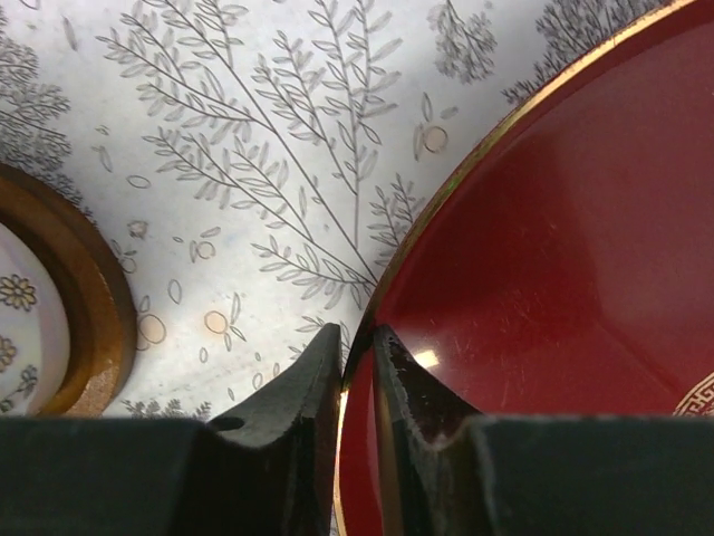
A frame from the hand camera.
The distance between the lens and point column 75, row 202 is 160 mm.
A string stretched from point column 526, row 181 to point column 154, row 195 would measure 115 mm.
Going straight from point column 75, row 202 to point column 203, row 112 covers 55 mm.
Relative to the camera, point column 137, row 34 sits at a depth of 142 mm.
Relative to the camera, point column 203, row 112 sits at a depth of 148 mm.
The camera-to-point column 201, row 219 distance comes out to 159 mm.
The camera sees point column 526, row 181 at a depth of 126 mm.
